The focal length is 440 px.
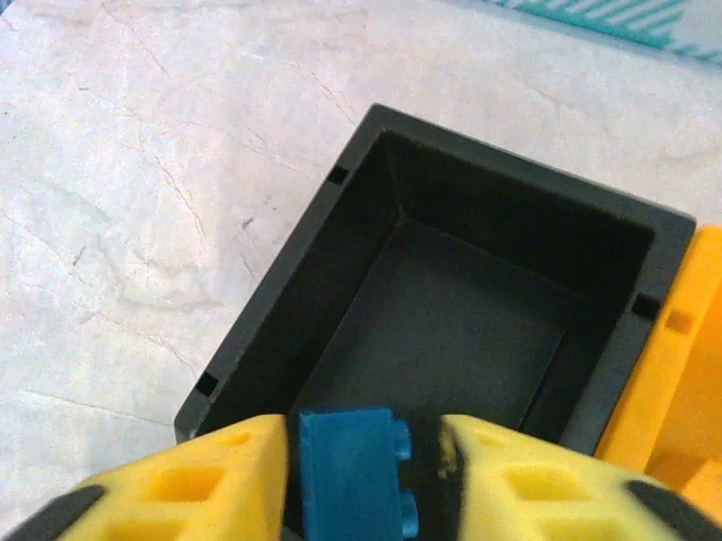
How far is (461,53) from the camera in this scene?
0.885 feet

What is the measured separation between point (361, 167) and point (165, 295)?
0.502 ft

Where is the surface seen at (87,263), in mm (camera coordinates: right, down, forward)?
(-168, -6, 275)

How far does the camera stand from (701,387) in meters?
0.19

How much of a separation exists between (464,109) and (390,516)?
22.5 cm

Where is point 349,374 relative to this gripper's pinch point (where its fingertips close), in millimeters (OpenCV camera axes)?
(-5, 16, 128)

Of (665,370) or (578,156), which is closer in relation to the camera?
(665,370)

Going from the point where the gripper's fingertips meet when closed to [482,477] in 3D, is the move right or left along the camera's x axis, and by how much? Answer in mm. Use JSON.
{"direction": "right", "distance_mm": 17}

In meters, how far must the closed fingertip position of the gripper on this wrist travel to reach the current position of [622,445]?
0.08

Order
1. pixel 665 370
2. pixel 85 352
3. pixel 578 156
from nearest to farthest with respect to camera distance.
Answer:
pixel 665 370
pixel 578 156
pixel 85 352

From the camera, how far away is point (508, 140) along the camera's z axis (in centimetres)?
24.6

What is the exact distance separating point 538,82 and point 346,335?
181 millimetres

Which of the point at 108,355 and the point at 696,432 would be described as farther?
the point at 108,355

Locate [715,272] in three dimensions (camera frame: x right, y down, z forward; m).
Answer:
(0.109, 0.000, 0.133)

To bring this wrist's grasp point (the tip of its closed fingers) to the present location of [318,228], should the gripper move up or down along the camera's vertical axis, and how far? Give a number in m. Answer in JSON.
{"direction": "up", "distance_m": 0.051}

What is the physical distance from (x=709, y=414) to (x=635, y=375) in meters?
0.09

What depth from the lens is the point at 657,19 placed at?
24.9 centimetres

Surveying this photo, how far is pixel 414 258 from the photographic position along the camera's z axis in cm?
23.3

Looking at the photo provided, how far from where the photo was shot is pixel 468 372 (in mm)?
210

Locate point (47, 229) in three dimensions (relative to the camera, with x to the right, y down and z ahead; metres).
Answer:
(-0.203, -0.028, 0.290)

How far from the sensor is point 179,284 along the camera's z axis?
25.8 cm

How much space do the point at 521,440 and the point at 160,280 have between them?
0.24 meters

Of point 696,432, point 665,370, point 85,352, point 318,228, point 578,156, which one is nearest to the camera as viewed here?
point 665,370

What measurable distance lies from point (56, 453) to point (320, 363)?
156mm

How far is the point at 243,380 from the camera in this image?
0.534ft

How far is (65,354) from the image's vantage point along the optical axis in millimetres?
258
